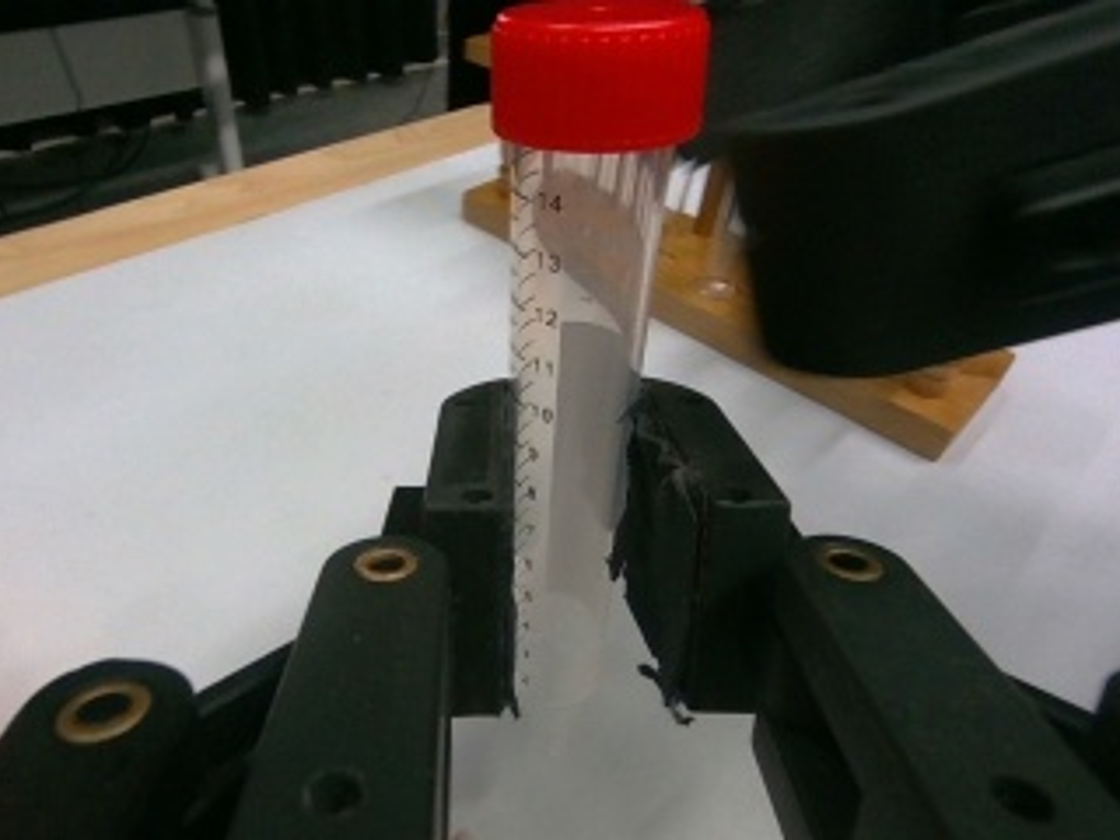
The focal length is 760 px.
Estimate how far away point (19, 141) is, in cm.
178.7
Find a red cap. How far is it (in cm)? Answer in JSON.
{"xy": [596, 61], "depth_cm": 6.4}
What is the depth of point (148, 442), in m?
0.251
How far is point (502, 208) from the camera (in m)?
0.363
